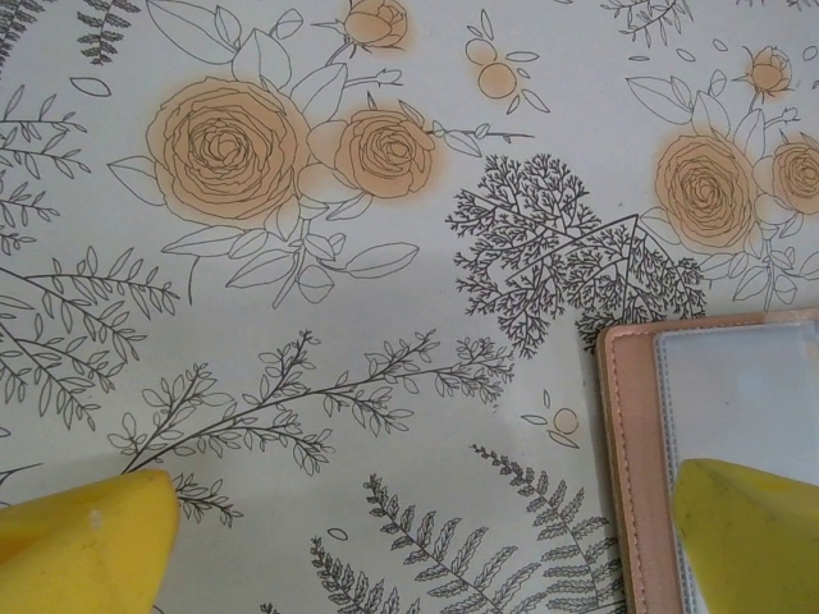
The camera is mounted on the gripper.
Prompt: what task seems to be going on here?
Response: the open gripper may be getting ready to pick up the flat pinkish case, though the photo alone doesn't make that certain.

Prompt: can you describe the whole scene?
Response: a white surface covered in black line drawings of leaves, ferns and orange-tinted roses fills most of the view. on the right is part of a flat pinkish-tan item with stitched edges and a clear plastic panel. two yellow gripper fingertips poke in from the lower left and lower right.

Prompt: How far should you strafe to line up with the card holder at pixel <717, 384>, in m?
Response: right 0.088

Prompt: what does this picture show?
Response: a pinkish-tan stitched case with a clear plastic window lies on a white surface printed with flowers and leaves, with two yellow gripper fingers at the bottom edges.

